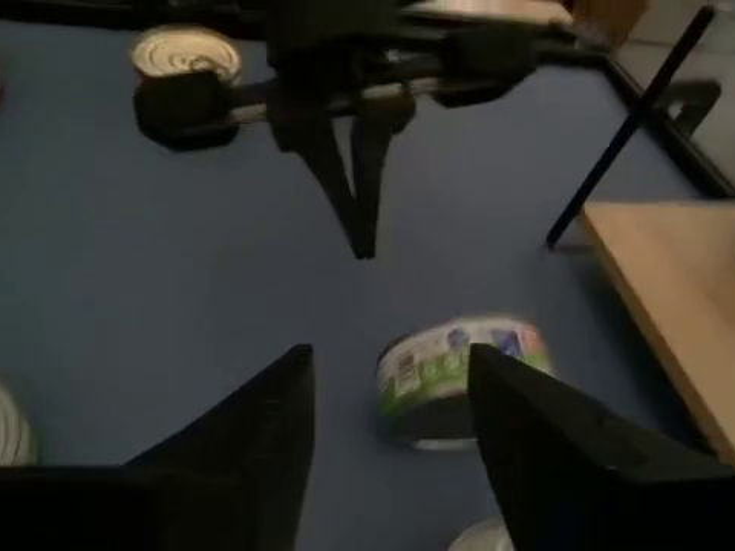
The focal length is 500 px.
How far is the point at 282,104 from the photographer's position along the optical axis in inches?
9.09

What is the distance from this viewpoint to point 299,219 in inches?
14.03

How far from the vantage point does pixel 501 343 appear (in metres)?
0.22

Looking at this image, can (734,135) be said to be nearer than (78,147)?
No

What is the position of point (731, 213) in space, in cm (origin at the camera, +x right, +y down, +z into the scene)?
(28.1, -4.8, 39.6)

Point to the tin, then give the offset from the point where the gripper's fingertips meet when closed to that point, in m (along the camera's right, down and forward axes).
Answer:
(455, 381), offset (0.031, 0.026, 0.102)

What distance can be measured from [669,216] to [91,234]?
0.41 m

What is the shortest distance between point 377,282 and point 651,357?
19.3 centimetres

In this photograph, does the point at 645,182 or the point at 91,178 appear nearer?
the point at 91,178

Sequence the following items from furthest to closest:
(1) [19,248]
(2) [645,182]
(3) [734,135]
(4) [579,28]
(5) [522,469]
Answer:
(3) [734,135] > (4) [579,28] > (2) [645,182] > (1) [19,248] > (5) [522,469]

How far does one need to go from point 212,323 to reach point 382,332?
0.336 feet

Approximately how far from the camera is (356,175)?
0.822 feet

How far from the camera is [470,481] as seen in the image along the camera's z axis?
0.857 ft

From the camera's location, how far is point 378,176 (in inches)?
9.81

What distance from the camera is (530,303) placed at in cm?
35.2

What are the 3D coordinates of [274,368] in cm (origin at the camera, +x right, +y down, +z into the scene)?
(-1.7, 1.7, 9.0)

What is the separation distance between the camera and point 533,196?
0.43 metres

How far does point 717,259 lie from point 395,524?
29.0 centimetres
